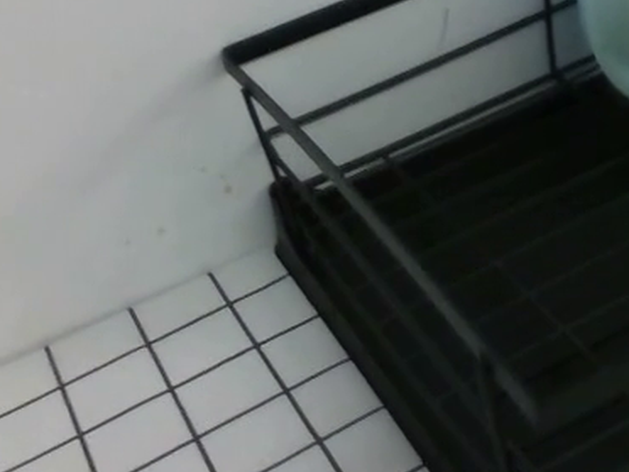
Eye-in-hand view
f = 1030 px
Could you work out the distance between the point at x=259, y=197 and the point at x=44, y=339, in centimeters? 14.5 cm.
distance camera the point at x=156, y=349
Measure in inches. 22.7 in.
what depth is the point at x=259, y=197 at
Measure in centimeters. 60.1 cm.
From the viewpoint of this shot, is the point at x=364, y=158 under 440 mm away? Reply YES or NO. NO.
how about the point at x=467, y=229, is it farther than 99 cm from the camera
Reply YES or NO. NO.
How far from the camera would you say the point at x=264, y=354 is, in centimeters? 55.4 cm.
